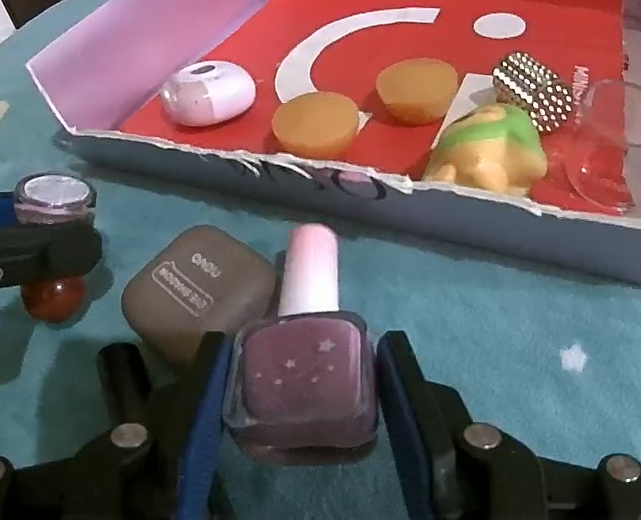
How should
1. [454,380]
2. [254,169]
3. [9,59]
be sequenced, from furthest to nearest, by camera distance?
[9,59], [254,169], [454,380]

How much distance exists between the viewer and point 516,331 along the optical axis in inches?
5.68

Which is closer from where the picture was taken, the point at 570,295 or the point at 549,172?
the point at 570,295

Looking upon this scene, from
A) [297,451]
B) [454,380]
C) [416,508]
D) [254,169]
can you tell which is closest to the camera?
[416,508]

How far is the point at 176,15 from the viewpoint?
27.8 cm

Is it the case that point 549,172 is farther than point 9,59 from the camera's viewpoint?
No

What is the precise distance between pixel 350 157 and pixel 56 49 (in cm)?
16.6

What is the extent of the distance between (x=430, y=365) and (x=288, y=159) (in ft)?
0.26

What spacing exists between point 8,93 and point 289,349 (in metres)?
0.42

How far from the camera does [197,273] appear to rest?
0.529 ft

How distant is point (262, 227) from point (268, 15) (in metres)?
0.21

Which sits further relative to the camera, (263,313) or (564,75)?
(564,75)

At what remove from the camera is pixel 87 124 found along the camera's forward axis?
24.1 centimetres

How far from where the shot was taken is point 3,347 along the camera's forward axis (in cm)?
18.0

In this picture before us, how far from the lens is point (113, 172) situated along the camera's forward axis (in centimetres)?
23.8

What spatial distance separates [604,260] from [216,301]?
12.4 cm

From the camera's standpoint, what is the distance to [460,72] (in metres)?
0.23

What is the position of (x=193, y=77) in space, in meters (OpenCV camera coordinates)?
(-0.063, -0.090, 0.223)

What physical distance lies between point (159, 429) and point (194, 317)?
7.1 cm

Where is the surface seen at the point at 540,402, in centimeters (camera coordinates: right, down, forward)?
(6.5, 4.3, 12.9)

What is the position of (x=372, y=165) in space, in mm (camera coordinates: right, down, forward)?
(22, -40, 201)

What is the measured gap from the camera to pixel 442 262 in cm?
16.5

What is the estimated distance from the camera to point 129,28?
0.25 metres
